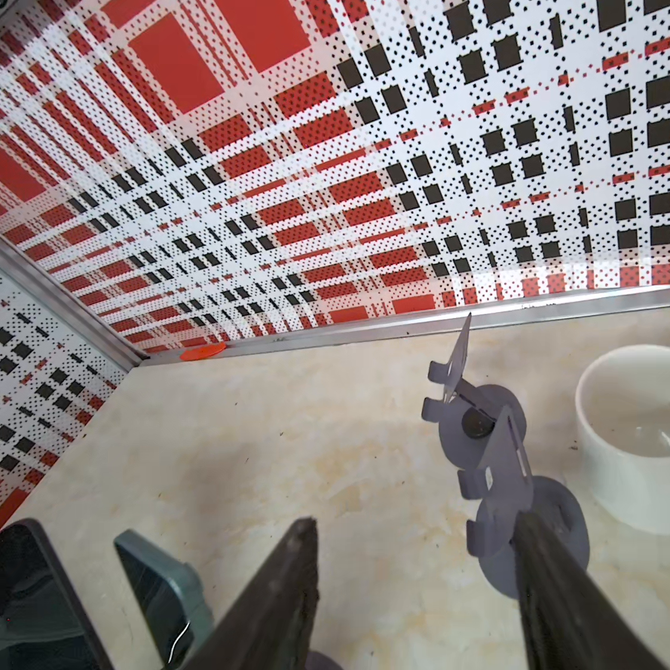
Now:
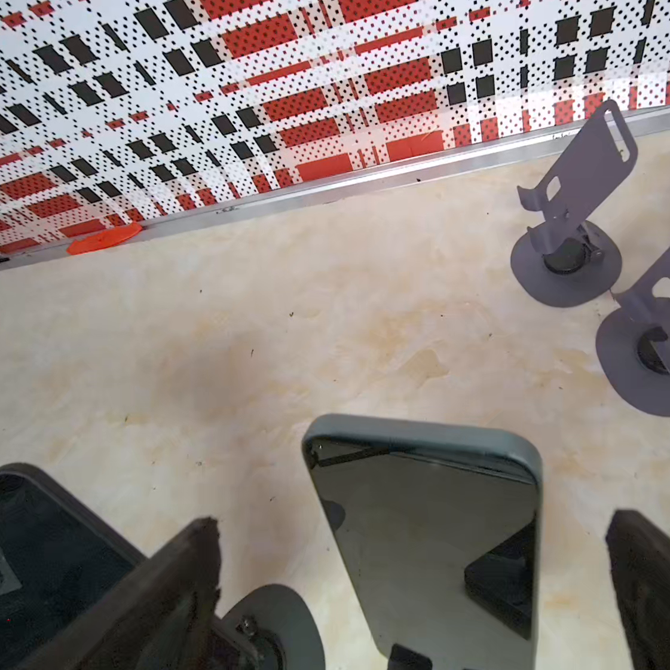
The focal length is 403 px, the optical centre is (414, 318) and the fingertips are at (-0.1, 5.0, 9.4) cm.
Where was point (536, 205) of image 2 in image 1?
[442, 378]
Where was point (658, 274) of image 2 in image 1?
[487, 463]
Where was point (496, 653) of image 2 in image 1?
out of view
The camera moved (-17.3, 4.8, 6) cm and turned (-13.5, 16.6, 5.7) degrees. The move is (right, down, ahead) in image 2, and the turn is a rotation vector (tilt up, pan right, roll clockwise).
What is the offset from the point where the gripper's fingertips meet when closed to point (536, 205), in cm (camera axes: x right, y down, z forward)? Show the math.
Match in image 1: (442, 378)
Lens distortion: small
With the camera's turn undone = (442, 378) rotated by (13.5, -16.6, -5.7) degrees = (325, 285)
Shift in x = 325 − 536 = -211 px
Pixels from centre = 325 − 414 = -89 px
Depth = (focal length × move right − pixels from centre × move ahead) ÷ shift = (403 × (-17.3) − (-89) × 6) ÷ (-211) = (-6971.9 − (-534)) ÷ (-211) = -6437.9 ÷ (-211) = 30.5 cm
Right of the camera ≈ 9.2 cm
Down from the camera ≈ -8.0 cm
From the fingertips = (right, down, depth) − fingertips = (9.2, -8.0, 30.5) − (-0.1, 5.0, 9.4) = (9.3, -13.0, 21.1) cm
Is that point where the fingertips would close? no
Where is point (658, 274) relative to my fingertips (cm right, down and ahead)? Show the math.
Match in image 1: (487, 463)
Lens distortion: small
With the camera's turn undone = (487, 463) rotated by (13.5, -16.6, -5.7) degrees = (377, 359)
Shift in x = 377 − 658 = -281 px
Pixels from centre = 377 − 414 = -37 px
Depth = (focal length × move right − pixels from centre × move ahead) ÷ shift = (403 × (-17.3) − (-37) × 6) ÷ (-281) = (-6971.9 − (-222)) ÷ (-281) = -6749.9 ÷ (-281) = 24.0 cm
Right of the camera ≈ 14.5 cm
Down from the camera ≈ -2.4 cm
From the fingertips = (right, down, depth) − fingertips = (14.5, -2.4, 24.0) − (-0.1, 5.0, 9.4) = (14.6, -7.4, 14.6) cm
Is that point where the fingertips would close? no
